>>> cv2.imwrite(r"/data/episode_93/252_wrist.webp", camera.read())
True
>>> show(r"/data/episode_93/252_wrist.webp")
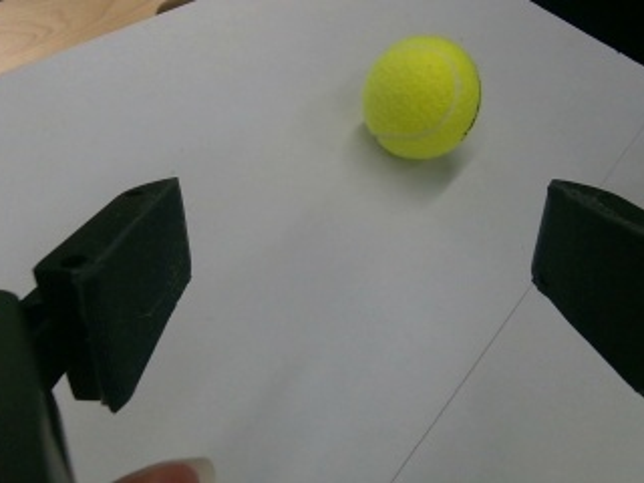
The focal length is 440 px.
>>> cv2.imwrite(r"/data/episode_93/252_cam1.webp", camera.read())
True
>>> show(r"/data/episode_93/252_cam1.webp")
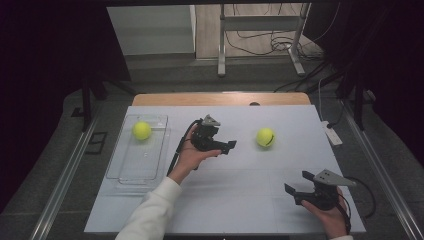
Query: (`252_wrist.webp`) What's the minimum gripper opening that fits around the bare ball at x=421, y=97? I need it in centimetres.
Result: ~6.2 centimeters
